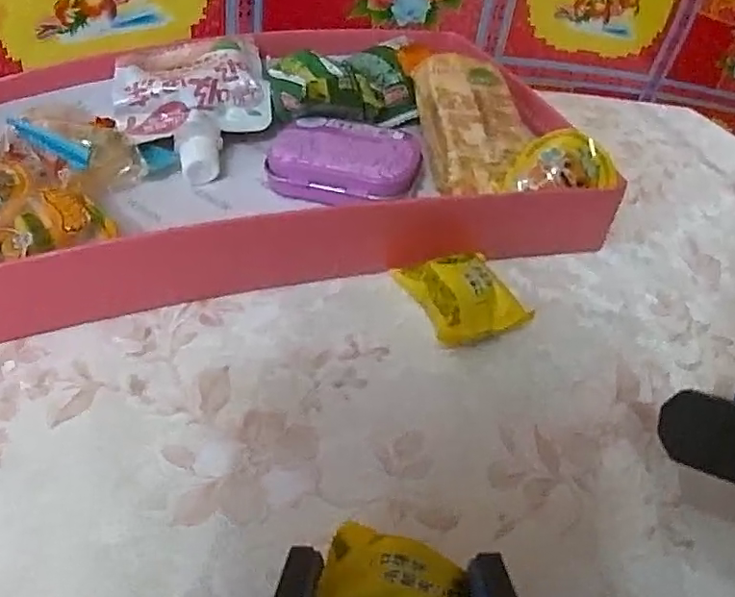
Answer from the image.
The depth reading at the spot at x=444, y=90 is 238 millimeters.
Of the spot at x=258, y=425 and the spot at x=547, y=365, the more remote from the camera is the spot at x=547, y=365.
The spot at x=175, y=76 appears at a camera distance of 242 millimeters.
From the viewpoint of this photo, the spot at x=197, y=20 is 276 millimeters away.
